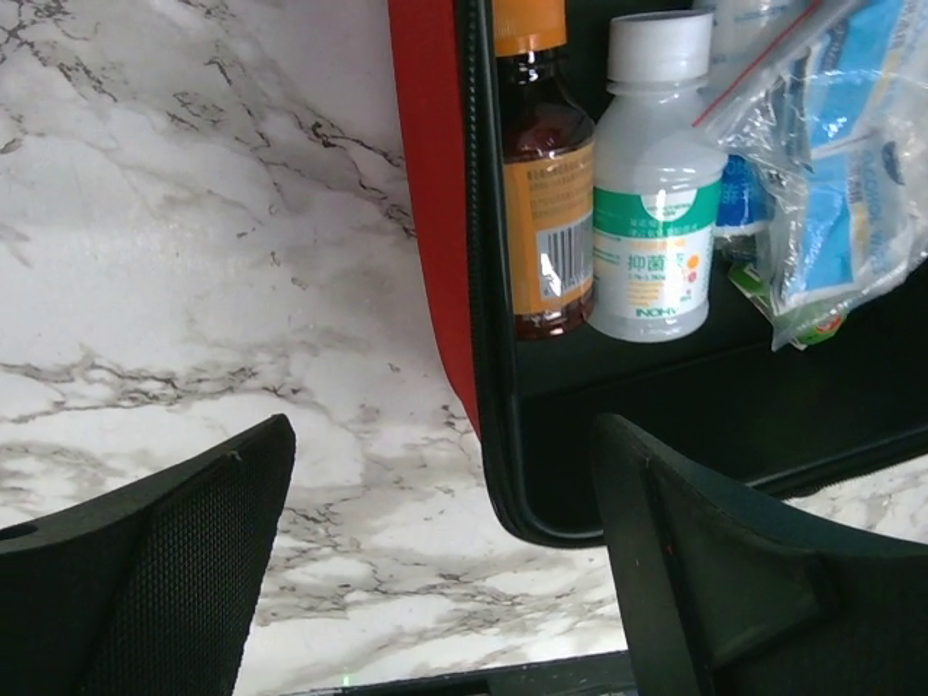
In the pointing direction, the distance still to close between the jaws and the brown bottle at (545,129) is 6.4 centimetres.
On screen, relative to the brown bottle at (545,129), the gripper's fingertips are lower.
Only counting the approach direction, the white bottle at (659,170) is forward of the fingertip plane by 6.8 centimetres.
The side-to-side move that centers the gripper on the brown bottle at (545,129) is 2.9 centimetres right.
